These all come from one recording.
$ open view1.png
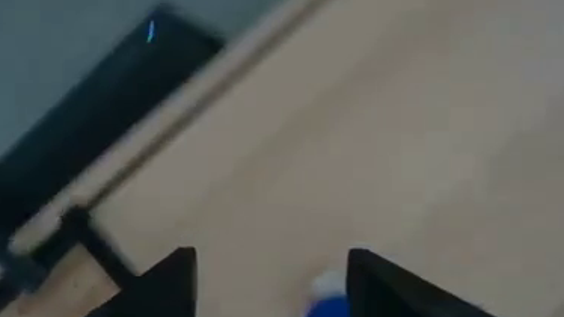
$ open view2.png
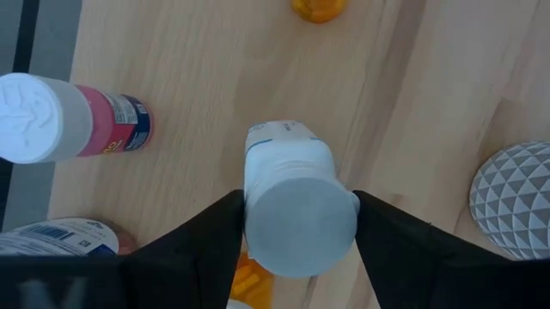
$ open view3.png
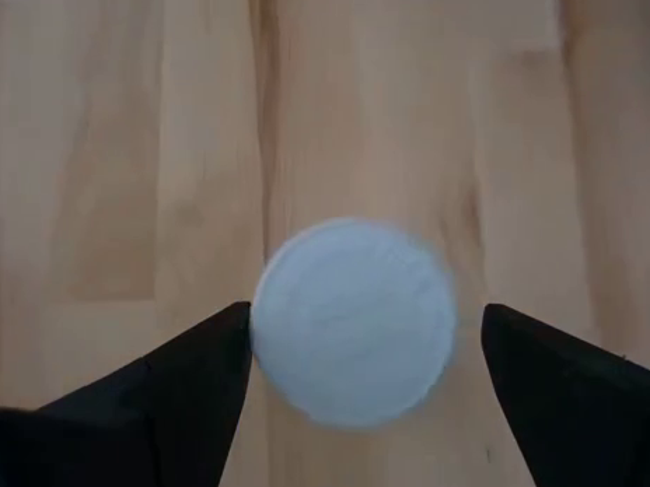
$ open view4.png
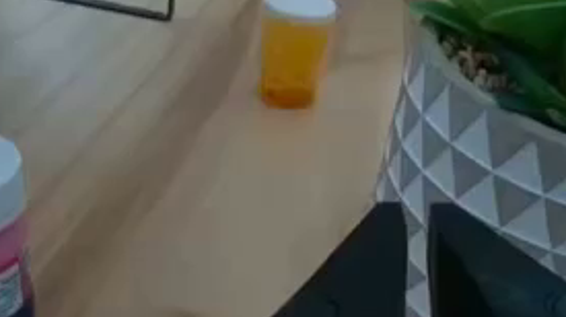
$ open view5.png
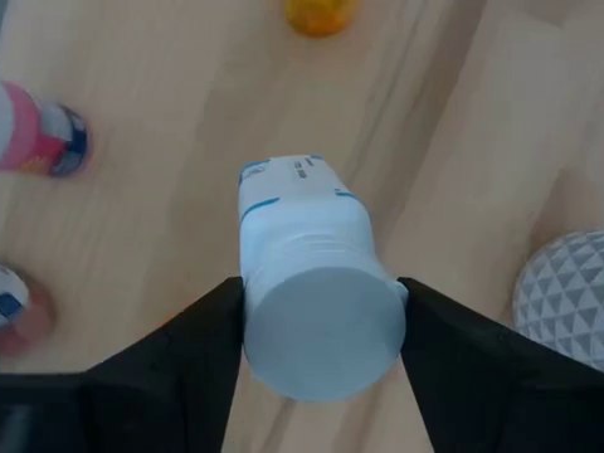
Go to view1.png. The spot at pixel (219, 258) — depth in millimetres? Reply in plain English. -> The depth at the spot at pixel (219, 258) is 248 millimetres.
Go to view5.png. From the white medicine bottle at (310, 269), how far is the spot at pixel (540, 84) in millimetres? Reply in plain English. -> The estimated distance from the spot at pixel (540, 84) to the white medicine bottle at (310, 269) is 352 millimetres.
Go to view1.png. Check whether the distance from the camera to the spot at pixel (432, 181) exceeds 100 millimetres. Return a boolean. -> True
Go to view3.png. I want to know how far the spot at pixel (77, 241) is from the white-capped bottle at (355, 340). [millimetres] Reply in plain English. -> Going straight from the spot at pixel (77, 241) to the white-capped bottle at (355, 340) covers 155 millimetres.
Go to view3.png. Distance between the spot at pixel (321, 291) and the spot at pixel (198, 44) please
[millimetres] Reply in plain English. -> The spot at pixel (198, 44) lies at a distance from the spot at pixel (321, 291) of about 169 millimetres.
